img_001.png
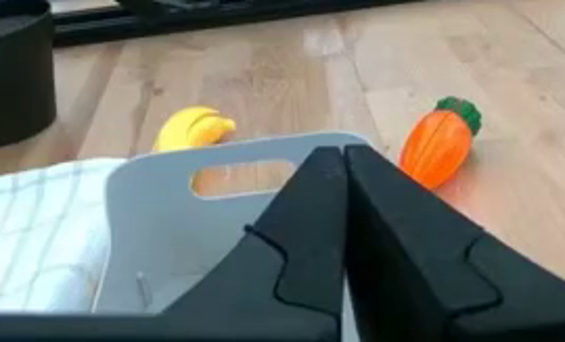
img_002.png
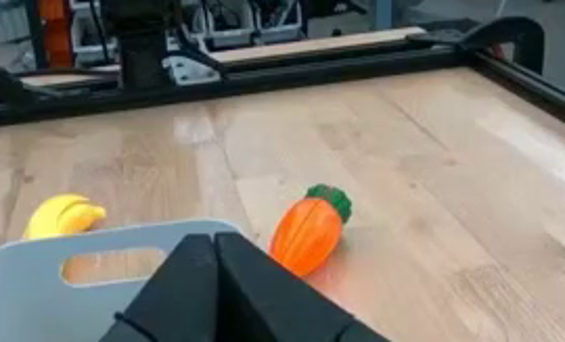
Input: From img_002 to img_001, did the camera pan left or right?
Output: left
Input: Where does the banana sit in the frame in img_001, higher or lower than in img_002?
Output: higher
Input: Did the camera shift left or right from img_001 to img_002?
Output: right
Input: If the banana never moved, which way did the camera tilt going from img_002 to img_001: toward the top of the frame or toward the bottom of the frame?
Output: toward the bottom of the frame
